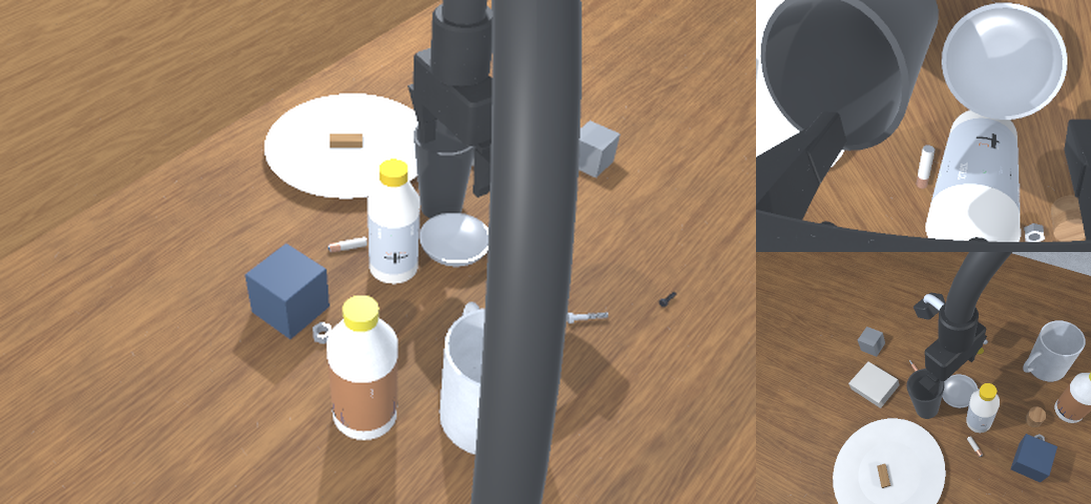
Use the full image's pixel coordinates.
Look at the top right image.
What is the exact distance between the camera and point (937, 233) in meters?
0.168

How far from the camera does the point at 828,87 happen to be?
0.571 ft

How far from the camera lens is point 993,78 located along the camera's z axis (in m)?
0.227

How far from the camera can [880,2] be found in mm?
124

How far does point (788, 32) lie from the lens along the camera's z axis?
142mm

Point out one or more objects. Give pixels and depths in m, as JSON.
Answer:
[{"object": "battery", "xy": [925, 166], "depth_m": 0.278}, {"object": "bowl", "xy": [1004, 61], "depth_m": 0.217}, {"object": "bottle", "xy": [978, 182], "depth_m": 0.177}, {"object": "cup", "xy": [850, 55], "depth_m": 0.197}]
